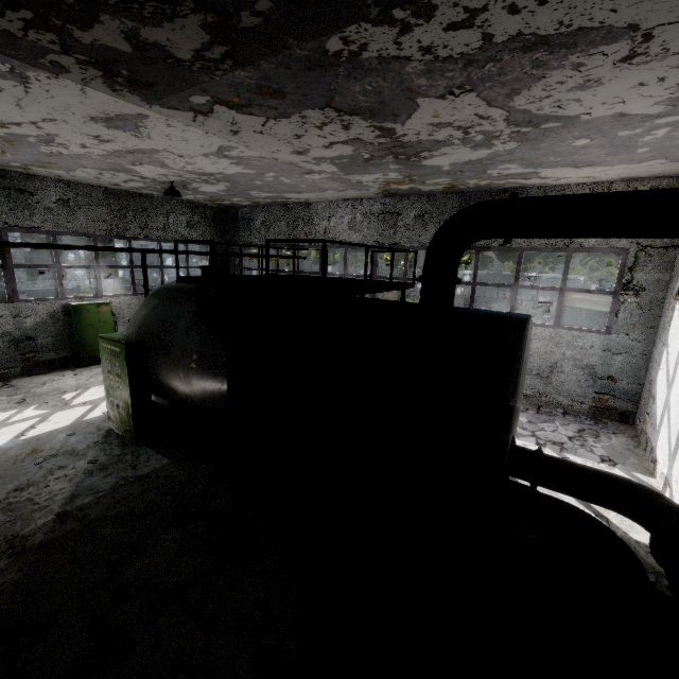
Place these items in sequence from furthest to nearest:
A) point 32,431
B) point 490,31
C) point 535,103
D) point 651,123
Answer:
point 32,431 → point 651,123 → point 535,103 → point 490,31

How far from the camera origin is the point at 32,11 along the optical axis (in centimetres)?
362

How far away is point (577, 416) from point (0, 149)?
58.4 feet

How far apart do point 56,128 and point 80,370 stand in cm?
894

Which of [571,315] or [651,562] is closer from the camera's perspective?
[651,562]

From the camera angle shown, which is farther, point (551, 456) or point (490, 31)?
point (551, 456)

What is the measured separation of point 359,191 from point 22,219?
11.5m

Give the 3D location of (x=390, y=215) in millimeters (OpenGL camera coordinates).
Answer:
(1988, 4775, -13117)

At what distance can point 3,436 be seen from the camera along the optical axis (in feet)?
26.9

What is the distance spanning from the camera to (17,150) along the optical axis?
878cm

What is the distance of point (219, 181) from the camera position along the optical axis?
38.1 feet

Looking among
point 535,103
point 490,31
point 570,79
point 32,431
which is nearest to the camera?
point 490,31

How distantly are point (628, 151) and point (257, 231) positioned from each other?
14.3 metres

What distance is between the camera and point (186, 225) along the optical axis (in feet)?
53.6

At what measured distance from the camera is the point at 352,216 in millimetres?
14023

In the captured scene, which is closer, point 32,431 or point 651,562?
point 651,562

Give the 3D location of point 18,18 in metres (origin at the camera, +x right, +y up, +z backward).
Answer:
(-3.54, 3.54, -3.75)

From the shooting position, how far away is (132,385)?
779 centimetres

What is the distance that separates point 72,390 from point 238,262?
386 inches

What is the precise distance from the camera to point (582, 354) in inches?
413

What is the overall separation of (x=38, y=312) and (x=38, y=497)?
29.1 ft

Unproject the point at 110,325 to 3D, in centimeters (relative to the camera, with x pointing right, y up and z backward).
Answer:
(-932, 58, -1384)

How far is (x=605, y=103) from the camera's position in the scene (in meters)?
5.12
